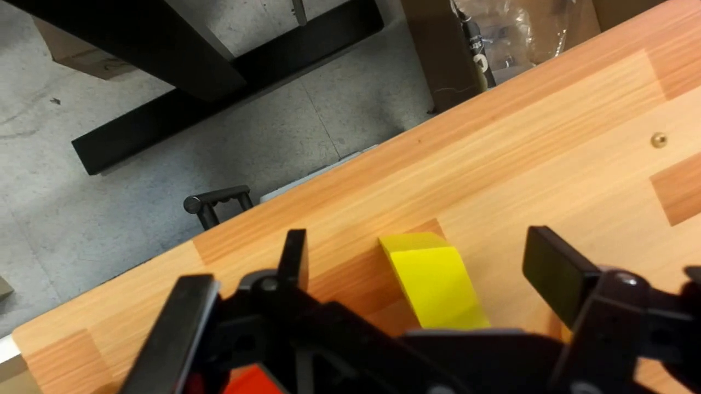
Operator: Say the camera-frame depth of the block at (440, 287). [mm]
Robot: I'd say 170 mm.
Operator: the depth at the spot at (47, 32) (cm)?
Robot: 60.4 cm or so.
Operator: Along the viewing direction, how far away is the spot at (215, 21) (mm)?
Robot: 758 mm.
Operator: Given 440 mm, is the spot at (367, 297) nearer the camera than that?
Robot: Yes.
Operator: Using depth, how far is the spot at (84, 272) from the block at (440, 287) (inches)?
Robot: roughly 33.3 in
